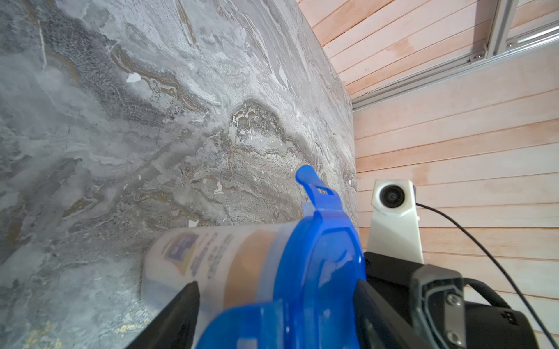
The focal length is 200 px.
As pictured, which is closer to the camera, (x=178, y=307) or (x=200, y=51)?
(x=178, y=307)

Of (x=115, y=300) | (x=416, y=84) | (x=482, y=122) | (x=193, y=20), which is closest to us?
(x=115, y=300)

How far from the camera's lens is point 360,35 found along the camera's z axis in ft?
1.751

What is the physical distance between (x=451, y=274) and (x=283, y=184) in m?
0.210

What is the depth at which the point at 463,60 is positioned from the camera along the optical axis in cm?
57.0

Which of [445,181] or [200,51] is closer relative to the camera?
[200,51]

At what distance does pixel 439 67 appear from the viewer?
0.602 metres

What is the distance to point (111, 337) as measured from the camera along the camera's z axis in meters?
0.132

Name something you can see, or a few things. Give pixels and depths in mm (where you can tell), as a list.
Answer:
- toiletry kits [209,260]: 108 mm
- clear jar [157,271]
- blue clip lid [320,257]: 85 mm
- amber cap [247,263]

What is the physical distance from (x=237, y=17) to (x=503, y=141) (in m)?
0.698

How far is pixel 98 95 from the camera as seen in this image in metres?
0.142

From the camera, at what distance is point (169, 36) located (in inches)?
7.40

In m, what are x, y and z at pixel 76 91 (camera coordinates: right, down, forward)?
(-0.134, -0.056, 0.133)

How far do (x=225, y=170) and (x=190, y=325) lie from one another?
155 mm

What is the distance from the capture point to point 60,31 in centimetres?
13.0

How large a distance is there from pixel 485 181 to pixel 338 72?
496mm

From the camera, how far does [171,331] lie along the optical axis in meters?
0.069

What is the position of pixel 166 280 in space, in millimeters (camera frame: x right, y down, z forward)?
(-69, 61, 125)
